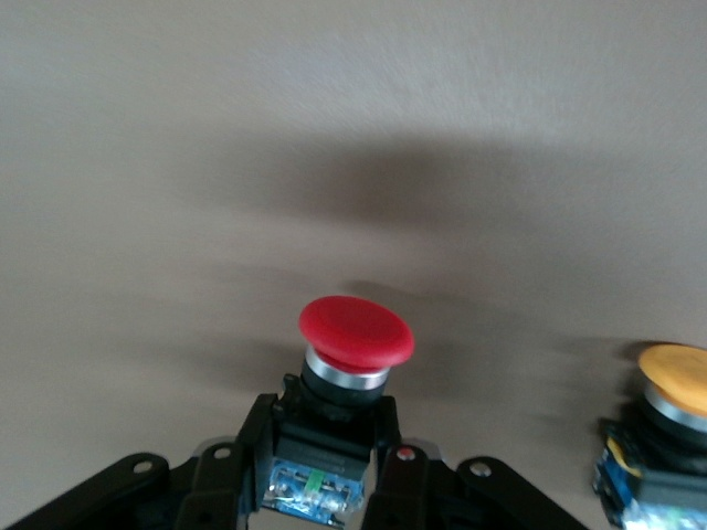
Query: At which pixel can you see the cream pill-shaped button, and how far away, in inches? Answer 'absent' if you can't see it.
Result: absent
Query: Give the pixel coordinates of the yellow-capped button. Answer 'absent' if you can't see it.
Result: 674,381
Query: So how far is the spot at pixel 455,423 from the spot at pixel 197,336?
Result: 5.0 in
